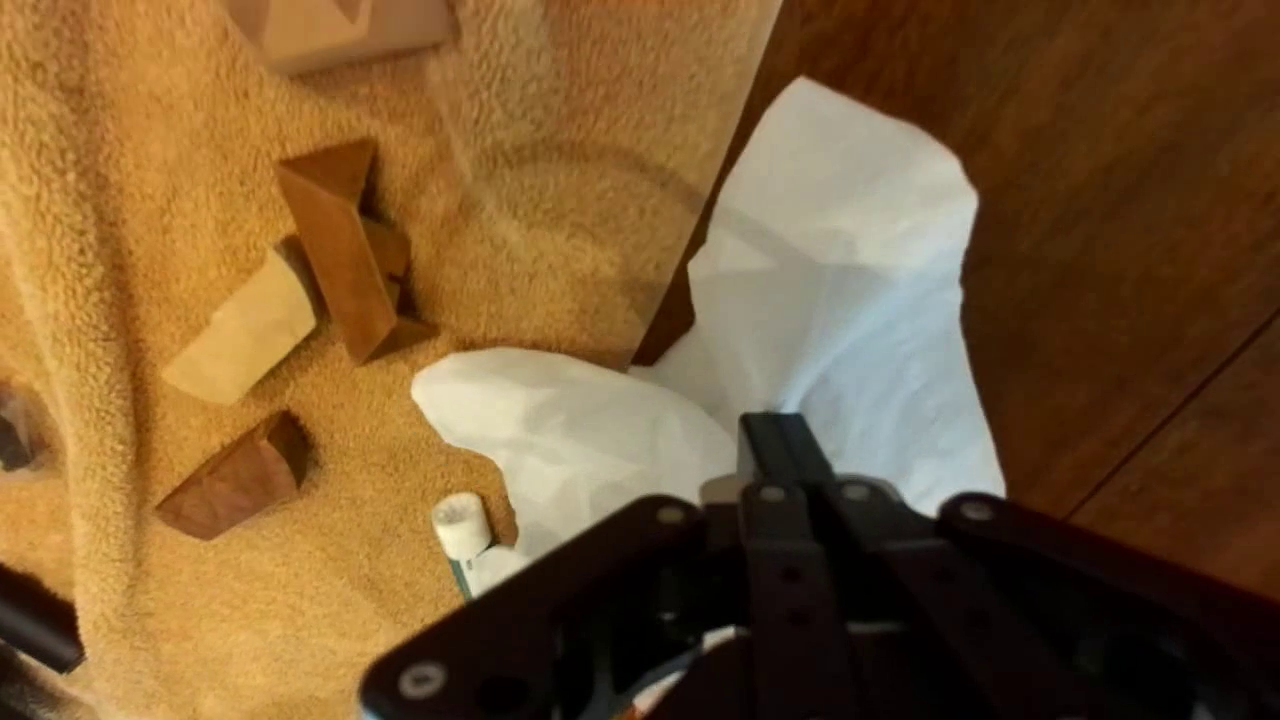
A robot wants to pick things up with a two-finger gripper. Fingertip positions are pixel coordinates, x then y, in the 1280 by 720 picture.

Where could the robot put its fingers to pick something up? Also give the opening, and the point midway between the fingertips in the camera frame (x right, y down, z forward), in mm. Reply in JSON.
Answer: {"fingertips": [[293, 284], [459, 218]], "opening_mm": 65, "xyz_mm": [-82, -34, 222]}

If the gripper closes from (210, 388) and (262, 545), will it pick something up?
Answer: Yes

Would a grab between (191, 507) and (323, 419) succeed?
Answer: Yes

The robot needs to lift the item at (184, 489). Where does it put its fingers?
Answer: [[206, 423], [298, 508]]

